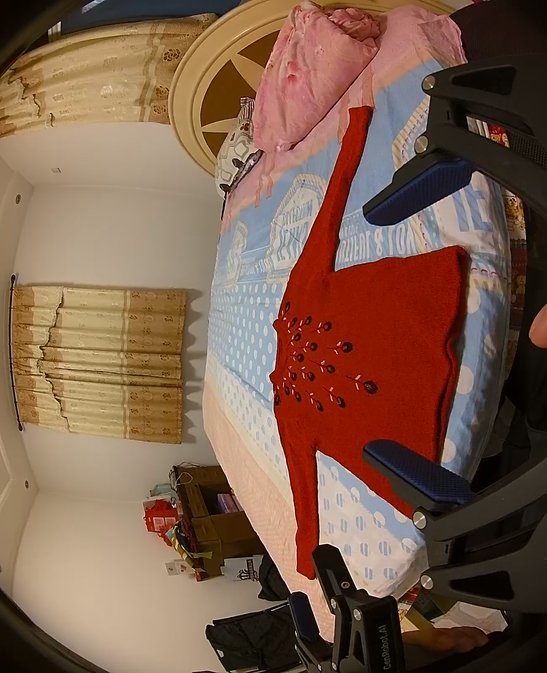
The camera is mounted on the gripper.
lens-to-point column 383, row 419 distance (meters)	0.35
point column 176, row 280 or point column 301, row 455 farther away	point column 176, row 280
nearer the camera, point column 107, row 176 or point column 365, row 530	point column 365, row 530
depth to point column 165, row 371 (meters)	2.16
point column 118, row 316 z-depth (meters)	1.92
